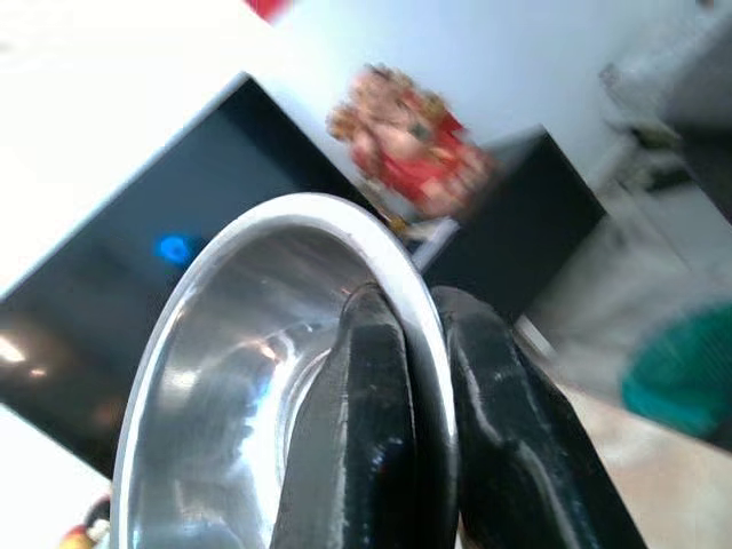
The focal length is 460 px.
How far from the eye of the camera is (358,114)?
132.2 centimetres

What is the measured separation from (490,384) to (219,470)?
120 millimetres

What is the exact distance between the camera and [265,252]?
13.2 cm

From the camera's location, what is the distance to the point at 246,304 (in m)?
0.15

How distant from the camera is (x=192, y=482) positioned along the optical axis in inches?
5.77

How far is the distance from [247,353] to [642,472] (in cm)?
21.6

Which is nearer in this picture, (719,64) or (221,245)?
(221,245)

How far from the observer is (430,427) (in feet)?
0.22

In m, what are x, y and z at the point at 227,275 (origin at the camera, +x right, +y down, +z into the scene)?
(-0.042, 0.001, 0.140)

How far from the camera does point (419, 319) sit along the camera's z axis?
0.07 meters

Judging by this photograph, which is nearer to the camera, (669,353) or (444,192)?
(669,353)

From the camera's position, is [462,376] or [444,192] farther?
[444,192]

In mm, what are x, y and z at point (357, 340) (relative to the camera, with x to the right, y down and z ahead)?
(-1, 10, 68)

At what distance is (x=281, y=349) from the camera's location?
0.15m

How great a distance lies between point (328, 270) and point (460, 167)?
121.3 cm

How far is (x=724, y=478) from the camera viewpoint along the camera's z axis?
0.694 feet

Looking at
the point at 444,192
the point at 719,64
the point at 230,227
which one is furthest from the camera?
the point at 444,192

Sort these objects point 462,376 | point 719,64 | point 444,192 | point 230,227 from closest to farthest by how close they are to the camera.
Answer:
point 462,376, point 230,227, point 719,64, point 444,192

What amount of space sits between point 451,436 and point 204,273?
0.10 metres

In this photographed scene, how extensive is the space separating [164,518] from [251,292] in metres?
0.07

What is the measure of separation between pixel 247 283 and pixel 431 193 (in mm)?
1190

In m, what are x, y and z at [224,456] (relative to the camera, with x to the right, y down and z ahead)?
(-0.046, 0.060, 0.151)

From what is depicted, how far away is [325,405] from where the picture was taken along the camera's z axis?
0.207 feet
